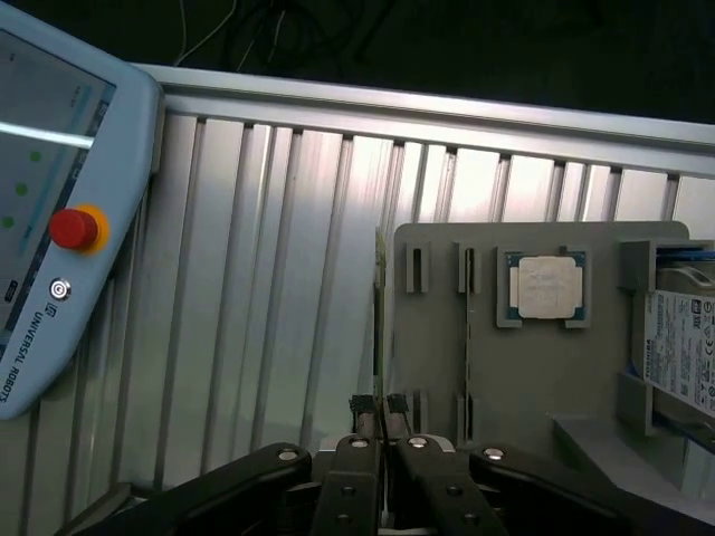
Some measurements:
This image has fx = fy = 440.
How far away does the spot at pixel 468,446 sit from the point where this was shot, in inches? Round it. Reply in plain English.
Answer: Measured from the camera, the spot at pixel 468,446 is 12 in away.
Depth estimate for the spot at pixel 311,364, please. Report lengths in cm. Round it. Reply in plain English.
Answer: From where the picture was taken, the spot at pixel 311,364 is about 35 cm away.
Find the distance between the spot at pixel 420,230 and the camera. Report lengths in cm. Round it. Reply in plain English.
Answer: The range from the camera to the spot at pixel 420,230 is 33 cm.
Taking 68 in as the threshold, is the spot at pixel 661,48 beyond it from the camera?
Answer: No
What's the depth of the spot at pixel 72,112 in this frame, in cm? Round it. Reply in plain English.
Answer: The camera sees the spot at pixel 72,112 at a depth of 33 cm.
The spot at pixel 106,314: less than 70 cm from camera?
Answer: Yes
